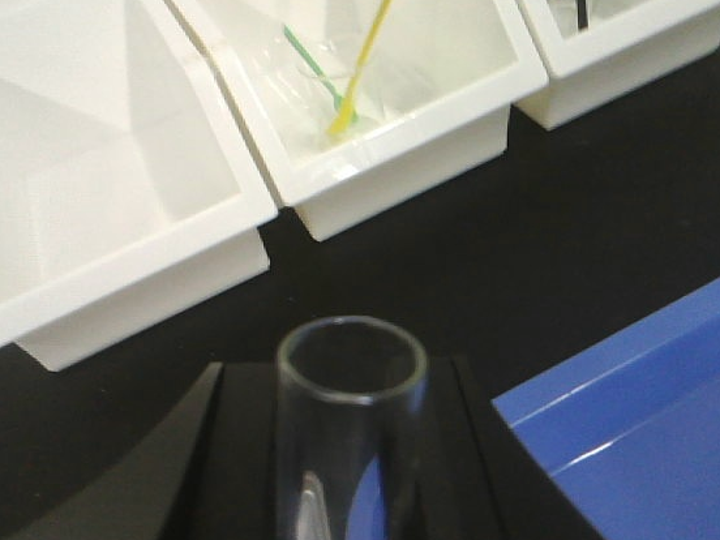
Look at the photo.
the spot at pixel (698, 371) distance from lens: 27.0 cm
further back: the spot at pixel (296, 444) or the spot at pixel (46, 124): the spot at pixel (46, 124)
depth at the spot at pixel (307, 11): 48.4 cm
deeper object, the spot at pixel (625, 508) vs the spot at pixel (461, 345): the spot at pixel (461, 345)
the spot at pixel (680, 13) z-depth: 36.2 cm
the spot at pixel (461, 345) ↔ the spot at pixel (698, 371) distance: 10.0 cm
